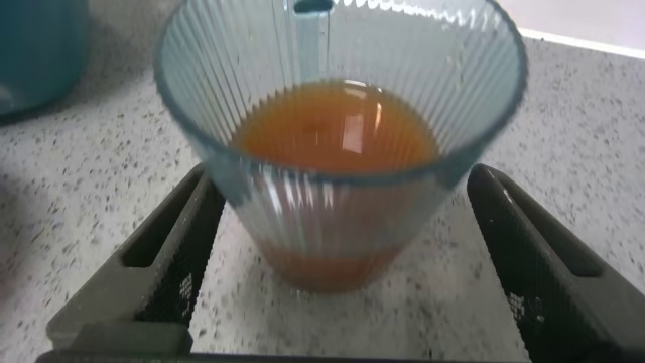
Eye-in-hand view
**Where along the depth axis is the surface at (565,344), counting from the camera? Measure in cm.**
I'd estimate 7.2 centimeters.

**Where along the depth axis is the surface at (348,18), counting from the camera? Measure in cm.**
I'd estimate 11.2 centimeters.

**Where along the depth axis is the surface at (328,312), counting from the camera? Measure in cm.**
I'd estimate 14.4 centimeters.

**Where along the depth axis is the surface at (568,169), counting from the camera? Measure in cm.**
I'd estimate 18.6 centimeters.

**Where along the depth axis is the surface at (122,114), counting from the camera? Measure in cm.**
I'd estimate 20.8 centimeters.

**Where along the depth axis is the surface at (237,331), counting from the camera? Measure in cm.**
I'd estimate 14.0 centimeters.

